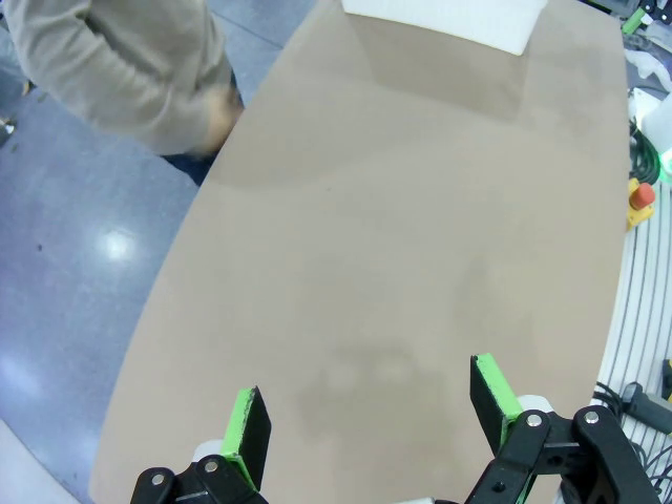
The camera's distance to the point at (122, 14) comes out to thirty-two centimetres.
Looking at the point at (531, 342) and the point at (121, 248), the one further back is the point at (121, 248).
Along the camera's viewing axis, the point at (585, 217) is forty-five centimetres out.
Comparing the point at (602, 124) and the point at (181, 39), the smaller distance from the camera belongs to the point at (181, 39).
